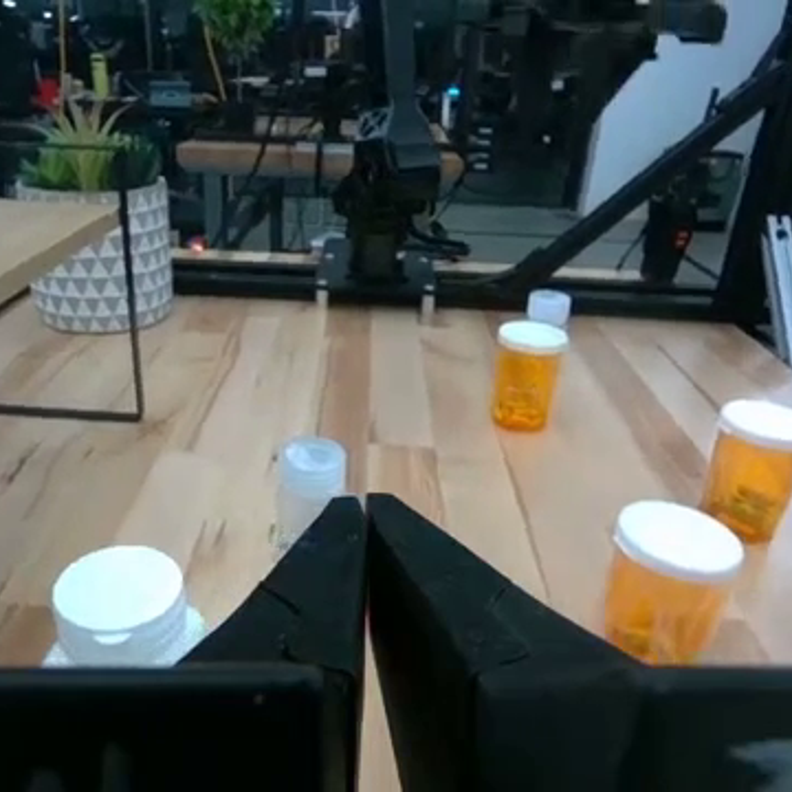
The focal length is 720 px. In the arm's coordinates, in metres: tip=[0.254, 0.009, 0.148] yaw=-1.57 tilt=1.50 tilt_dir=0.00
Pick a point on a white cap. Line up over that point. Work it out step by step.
White cap: pixel (672, 537)
Spot straight below the gripper: below the image
Error right in the image ≈ 0.138 m
Error up in the image ≈ 0.136 m
Image right, in the arm's axes = (cos(yaw), sin(yaw)) = (cos(-1.57), sin(-1.57)) = (0.001, -1.000)
Image up, in the arm's axes = (-sin(yaw), cos(yaw)) = (1.000, 0.001)
Move = error right × image right + error up × image up = 0.138 × (0.001, -1.000) + 0.136 × (1.000, 0.001) = (0.136, -0.138) m
New position = tip + move = (0.254, 0.009) + (0.136, -0.138) = (0.390, -0.129) m
Distance to move = √(0.136² + (-0.138)²) = 0.194 m
Lined up before moving (within 0.02 m)? 0.194 ≥ 0.02, so no
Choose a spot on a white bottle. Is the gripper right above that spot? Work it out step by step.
White bottle: pixel (128, 623)
Spot straight below the gripper: below the image
Error right in the image ≈ -0.055 m
Error up in the image ≈ 0.068 m
Image right, in the arm's axes = (cos(yaw), sin(yaw)) = (cos(-1.57), sin(-1.57)) = (0.001, -1.000)
Image up, in the arm's axes = (-sin(yaw), cos(yaw)) = (1.000, 0.001)
Move = error right × image right + error up × image up = -0.055 × (0.001, -1.000) + 0.068 × (1.000, 0.001) = (0.068, 0.055) m
New position = tip + move = (0.254, 0.009) + (0.068, 0.055) = (0.322, 0.064) m
Distance to move = √(0.068² + 0.055²) = 0.087 m
Lined up (within 0.02 m)? 0.087 ≥ 0.02, so no
